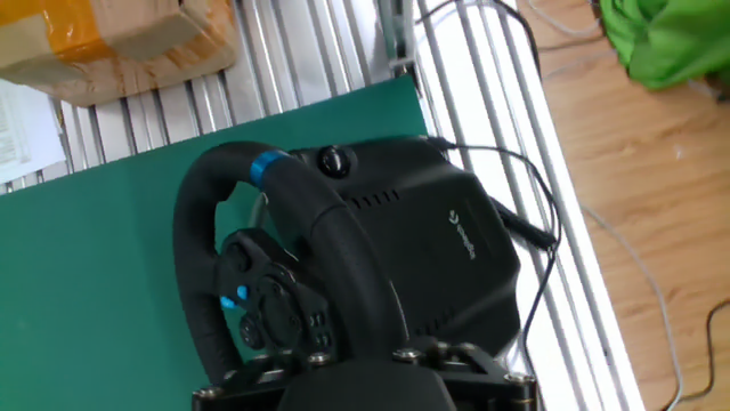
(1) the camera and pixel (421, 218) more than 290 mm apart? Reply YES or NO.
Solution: YES.
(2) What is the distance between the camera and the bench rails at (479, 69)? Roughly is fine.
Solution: Roughly 557 mm.
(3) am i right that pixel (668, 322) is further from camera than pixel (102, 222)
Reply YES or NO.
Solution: YES.
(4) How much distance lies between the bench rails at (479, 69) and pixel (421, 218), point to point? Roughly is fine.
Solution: Roughly 209 mm.
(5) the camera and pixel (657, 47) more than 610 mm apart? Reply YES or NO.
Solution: YES.
